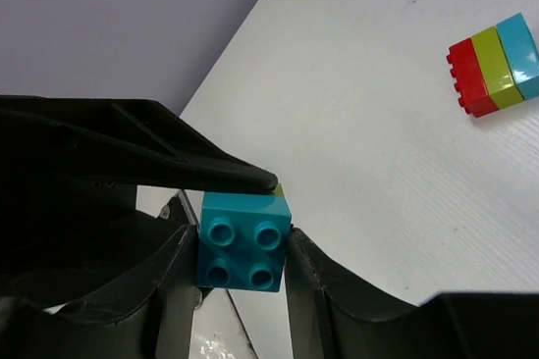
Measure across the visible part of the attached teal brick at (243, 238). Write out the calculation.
True size ≈ 3.4 cm
Opposite edges: (239, 289), (247, 195)
Size in the image = √((247 - 239)² + (289 - 195)²) = 94 px
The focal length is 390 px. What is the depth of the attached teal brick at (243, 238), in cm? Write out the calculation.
Distance = focal length · true size / size in the image = 390 · 3.4 / 94 = 14.1 cm
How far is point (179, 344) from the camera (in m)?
0.10
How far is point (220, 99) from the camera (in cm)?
65.6
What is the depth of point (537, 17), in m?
0.33
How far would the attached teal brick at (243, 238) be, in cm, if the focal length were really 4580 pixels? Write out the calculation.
Distance = focal length · true size / size in the image = 4580 · 3.4 / 94 = 165.7 cm
